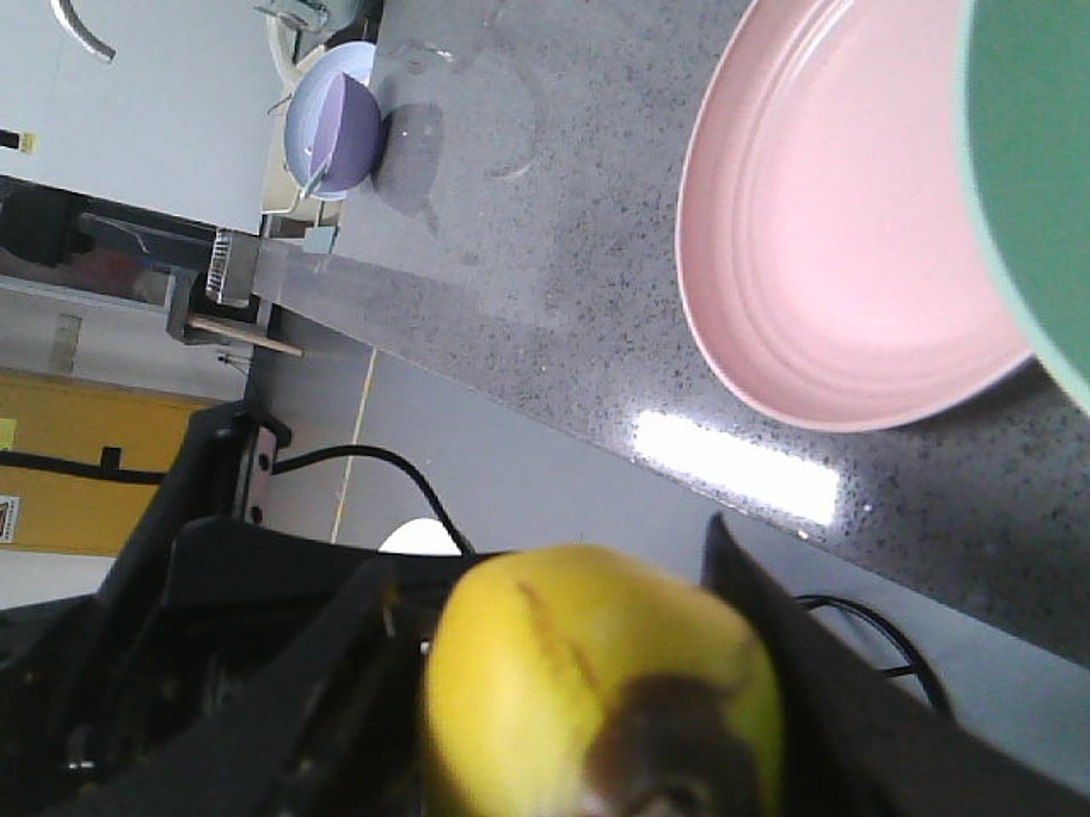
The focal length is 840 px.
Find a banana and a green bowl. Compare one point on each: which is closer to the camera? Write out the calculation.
Banana: pixel (596, 688), depth ≈ 7.4 cm
Green bowl: pixel (1027, 46), depth ≈ 17.4 cm
Comparison: 7.4 < 17.4
Closer to the camera: banana
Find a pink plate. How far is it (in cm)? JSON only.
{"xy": [845, 310], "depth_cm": 30.5}
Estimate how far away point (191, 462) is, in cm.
20.6
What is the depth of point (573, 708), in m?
0.073
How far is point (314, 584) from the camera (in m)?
0.173
